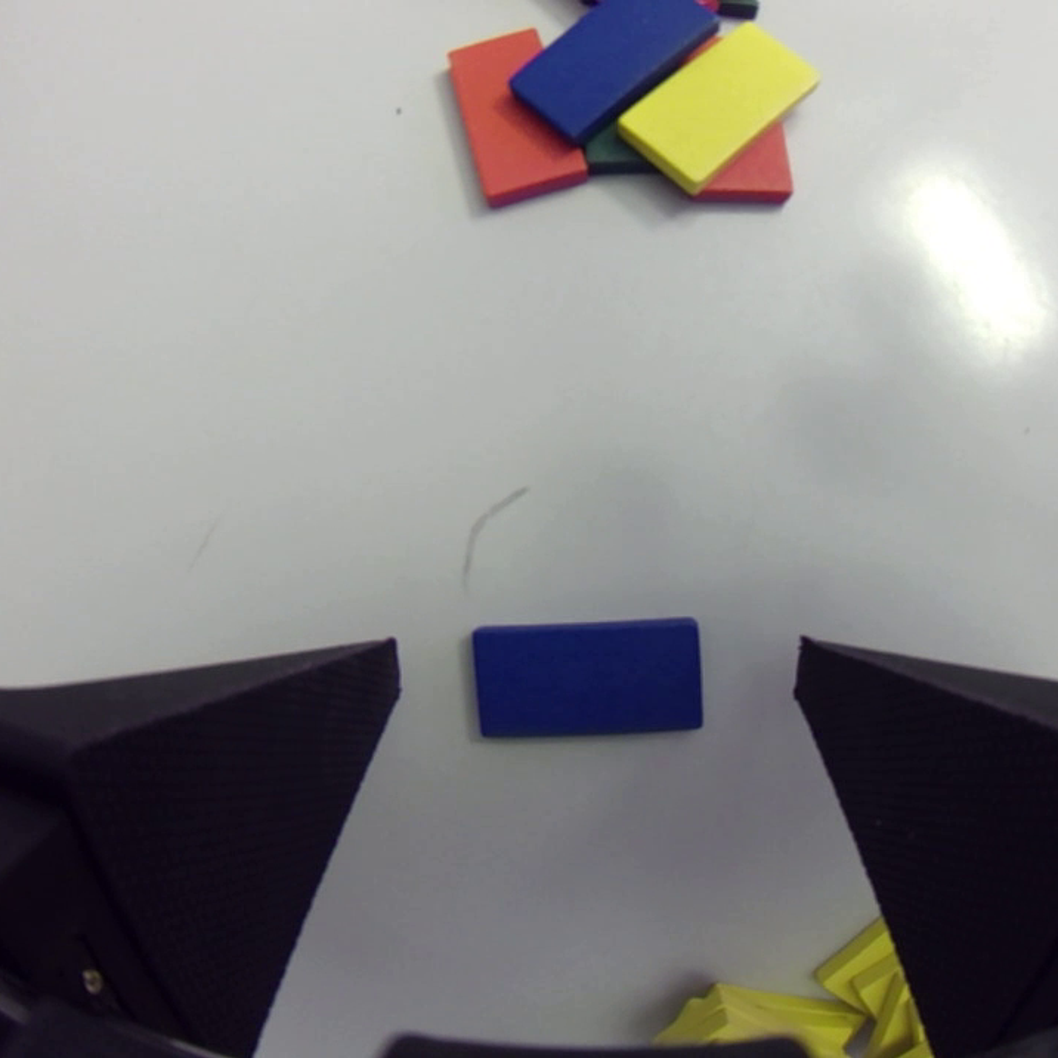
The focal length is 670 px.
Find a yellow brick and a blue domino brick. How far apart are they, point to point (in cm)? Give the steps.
Yellow brick: pixel (723, 98), depth ≈ 11.7 cm
Blue domino brick: pixel (572, 677), depth ≈ 12.1 cm
Gap across the image ≈ 11.7 cm
Depth gap = 12.1 - 11.7 = 0.4 cm
Distance = sqrt(gap across the image^2 + depth gap^2) = sqrt(11.7^2 + 0.4^2) = 11.7 cm
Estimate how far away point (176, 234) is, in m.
0.131
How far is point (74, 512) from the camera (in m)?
0.130
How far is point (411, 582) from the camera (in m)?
0.127
